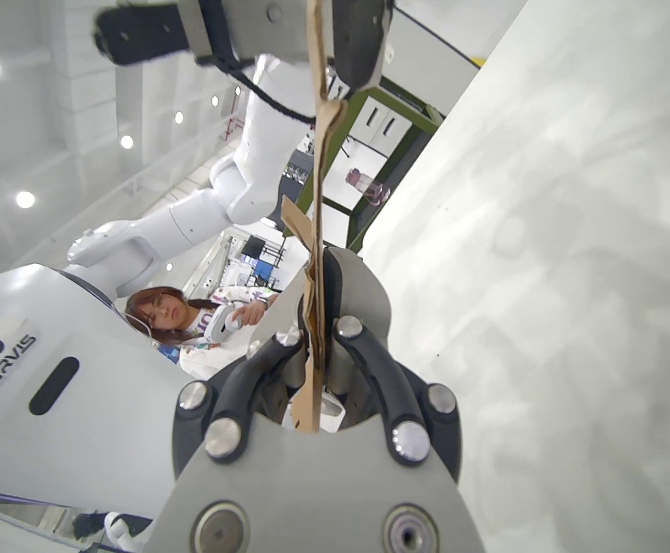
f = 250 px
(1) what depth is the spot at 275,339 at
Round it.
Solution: 3 inches
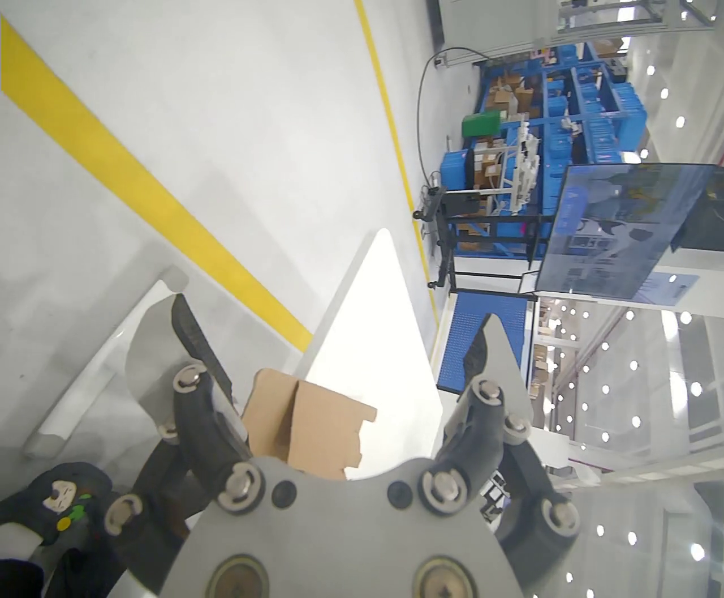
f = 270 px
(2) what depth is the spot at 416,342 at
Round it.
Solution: 22 inches
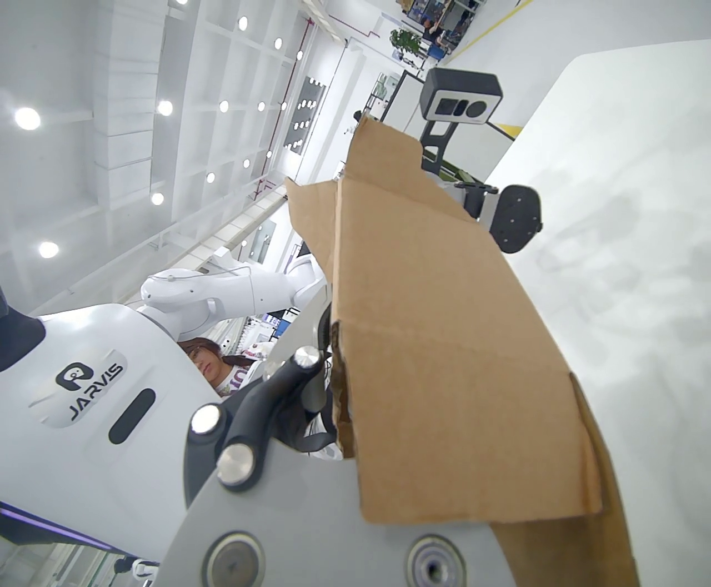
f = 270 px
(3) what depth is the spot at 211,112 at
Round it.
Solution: 179 inches
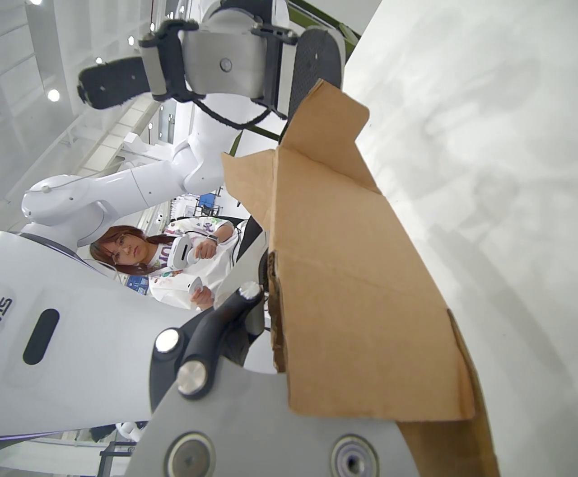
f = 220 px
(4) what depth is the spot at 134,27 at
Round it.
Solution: 179 inches
